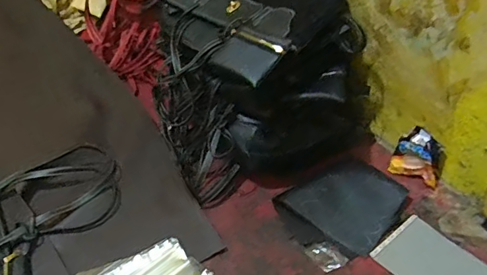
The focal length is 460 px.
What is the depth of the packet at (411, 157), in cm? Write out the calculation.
Endpoints: (420, 126), (402, 175)
Physical span: about 10.5 cm
Span in pixels = sqrt((420 - 402)^2 + (175 - 126)^2) = 52 px
Distance from the camera = focal length * physical span / span in pixels = 460 * 10.5 / 52 = 92.9 cm
